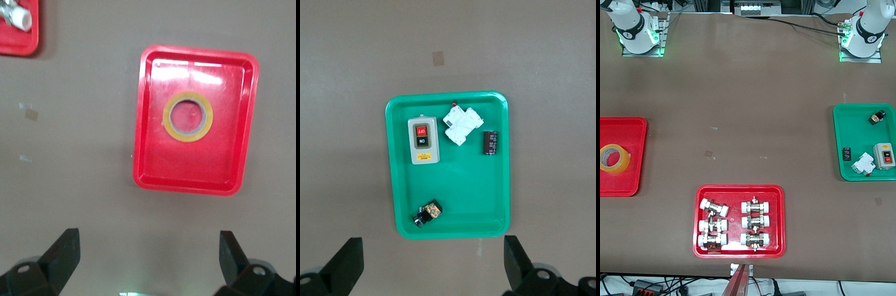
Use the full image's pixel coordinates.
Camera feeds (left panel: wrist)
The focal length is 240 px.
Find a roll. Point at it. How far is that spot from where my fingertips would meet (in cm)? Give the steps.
Where the fingertips would meet: at (151, 235), depth ≈ 16.4 cm
Roll: at (187, 116), depth ≈ 57.6 cm
Forward = object depth - fingertip depth = 57.6 - 16.4 = 41.2 cm
Right of the fingertips ≈ 6.0 cm
Down from the fingertips ≈ -13.7 cm
Distance = sqrt(forward^2 + right^2 + down^2) = sqrt(41.2^2 + 6.0^2 + (-13.7)^2) = 43.8 cm
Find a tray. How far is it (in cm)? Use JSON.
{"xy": [154, 167], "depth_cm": 60.0}
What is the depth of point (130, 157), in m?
0.597
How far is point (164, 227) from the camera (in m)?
0.631
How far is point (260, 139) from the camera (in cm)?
58.5
